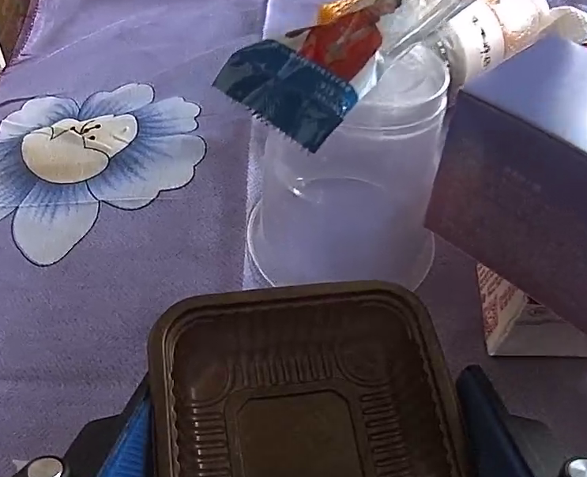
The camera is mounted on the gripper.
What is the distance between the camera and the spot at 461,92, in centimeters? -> 11.8 cm
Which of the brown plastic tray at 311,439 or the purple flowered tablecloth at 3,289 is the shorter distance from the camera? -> the brown plastic tray
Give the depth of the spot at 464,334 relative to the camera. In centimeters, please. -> 17.7 cm
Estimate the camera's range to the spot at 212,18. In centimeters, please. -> 34.9 cm
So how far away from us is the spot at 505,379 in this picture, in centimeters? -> 16.4 cm
